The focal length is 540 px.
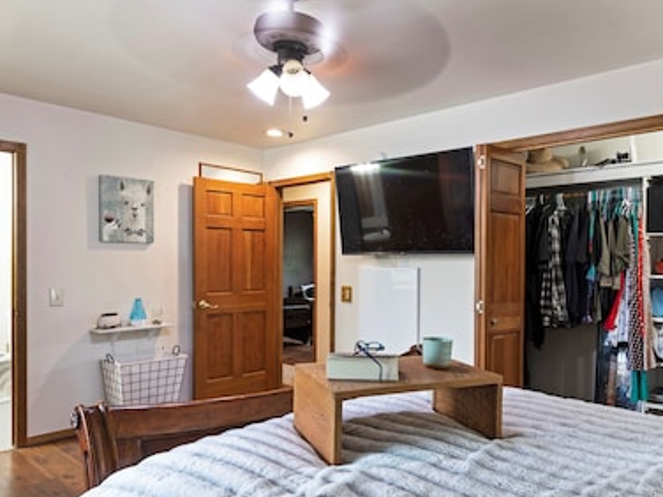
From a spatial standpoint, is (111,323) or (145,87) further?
(111,323)

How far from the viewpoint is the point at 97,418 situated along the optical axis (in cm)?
156

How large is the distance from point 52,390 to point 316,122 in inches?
101

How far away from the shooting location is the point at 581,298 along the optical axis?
11.9 ft

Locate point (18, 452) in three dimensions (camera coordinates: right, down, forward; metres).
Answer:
(-1.94, 1.28, 3.51)

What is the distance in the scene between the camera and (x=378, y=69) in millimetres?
2846

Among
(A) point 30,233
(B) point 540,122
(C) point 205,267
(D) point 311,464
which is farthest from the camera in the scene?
(C) point 205,267

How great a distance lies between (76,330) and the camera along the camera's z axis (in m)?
3.88

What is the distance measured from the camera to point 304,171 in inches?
180

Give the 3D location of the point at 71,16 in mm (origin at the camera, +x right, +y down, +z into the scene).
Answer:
(-1066, -959, 2380)

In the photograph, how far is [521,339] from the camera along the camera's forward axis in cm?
339

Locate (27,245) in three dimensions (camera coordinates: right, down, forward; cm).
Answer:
(-194, -1, 366)

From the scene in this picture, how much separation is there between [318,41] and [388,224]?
1814 mm

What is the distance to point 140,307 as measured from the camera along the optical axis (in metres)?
4.14

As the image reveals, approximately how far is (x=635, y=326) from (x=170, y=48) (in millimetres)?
3248

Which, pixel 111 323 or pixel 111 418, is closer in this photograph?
pixel 111 418

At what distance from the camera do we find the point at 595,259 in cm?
357

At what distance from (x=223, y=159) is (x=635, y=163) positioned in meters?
3.20

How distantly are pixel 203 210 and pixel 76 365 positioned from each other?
1.42 metres

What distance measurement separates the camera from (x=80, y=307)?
390cm

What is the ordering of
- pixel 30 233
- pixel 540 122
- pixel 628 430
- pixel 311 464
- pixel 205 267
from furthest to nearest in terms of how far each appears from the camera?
pixel 205 267 > pixel 30 233 > pixel 540 122 > pixel 628 430 > pixel 311 464

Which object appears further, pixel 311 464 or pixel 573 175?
pixel 573 175

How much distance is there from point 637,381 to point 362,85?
264 cm
